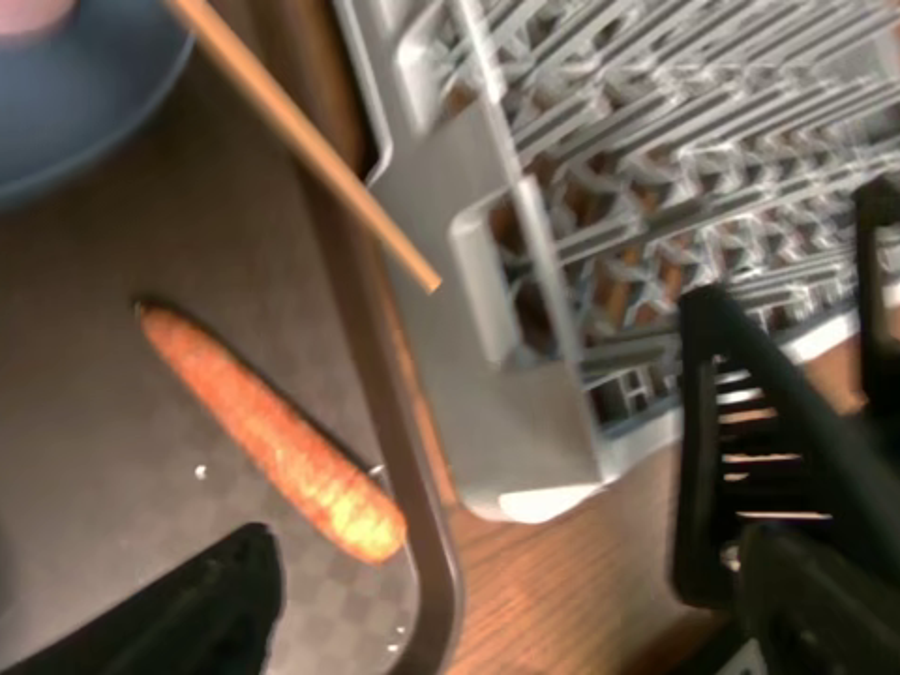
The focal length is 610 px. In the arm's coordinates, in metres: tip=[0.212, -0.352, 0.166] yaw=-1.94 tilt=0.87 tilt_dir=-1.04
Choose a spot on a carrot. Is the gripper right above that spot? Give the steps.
Carrot: at (315, 477)
Spot straight below the gripper: (236, 492)
Error right in the picture: about 0.021 m
Error up in the picture: about 0.006 m
Picture right, in the arm's axes = (cos(yaw), sin(yaw)) = (cos(-1.94), sin(-1.94)) = (-0.361, -0.933)
Picture up, in the arm's axes = (-sin(yaw), cos(yaw)) = (0.933, -0.361)
Move = error right * picture right + error up * picture up = 0.021 * (-0.361, -0.933) + 0.006 * (0.933, -0.361) = (-0.002, -0.022) m
Goal = tip + move = (0.212, -0.352) + (-0.002, -0.022) = (0.210, -0.374) m
Distance to move = sqrt((-0.002)^2 + (-0.022)^2) = 0.022 m
Lined up (within 0.02 m)? 0.022 >= 0.02, so no
